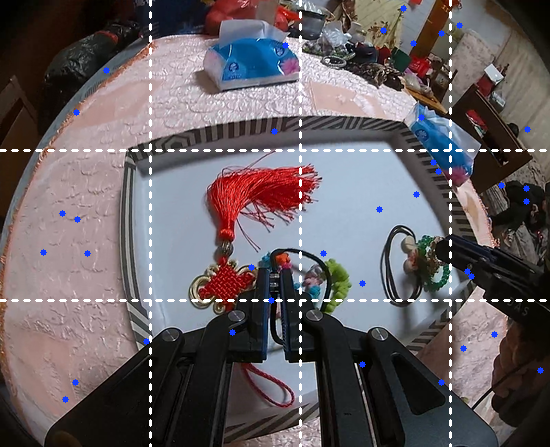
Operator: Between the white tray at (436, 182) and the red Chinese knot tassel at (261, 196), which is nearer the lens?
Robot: red Chinese knot tassel
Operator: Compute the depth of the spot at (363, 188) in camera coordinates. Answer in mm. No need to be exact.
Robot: 204
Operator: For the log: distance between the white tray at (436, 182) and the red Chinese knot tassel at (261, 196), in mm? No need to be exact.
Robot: 223
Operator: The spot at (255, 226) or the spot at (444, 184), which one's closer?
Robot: spot at (255, 226)
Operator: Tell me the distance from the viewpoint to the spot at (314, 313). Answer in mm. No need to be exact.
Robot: 78
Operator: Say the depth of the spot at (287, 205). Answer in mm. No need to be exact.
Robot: 180
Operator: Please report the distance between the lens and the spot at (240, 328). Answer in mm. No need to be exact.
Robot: 73
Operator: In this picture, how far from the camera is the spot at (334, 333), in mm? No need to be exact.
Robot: 65
